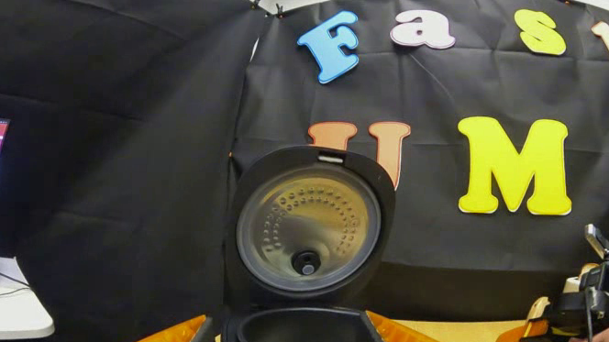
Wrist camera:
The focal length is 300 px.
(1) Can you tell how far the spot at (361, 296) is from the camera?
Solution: 0.707 m
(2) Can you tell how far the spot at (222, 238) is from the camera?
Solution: 0.911 m
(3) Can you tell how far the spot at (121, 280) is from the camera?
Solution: 0.671 m
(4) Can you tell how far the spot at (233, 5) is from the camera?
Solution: 1.018 m
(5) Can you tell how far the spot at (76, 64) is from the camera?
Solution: 0.562 m
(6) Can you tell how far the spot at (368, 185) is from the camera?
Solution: 0.347 m
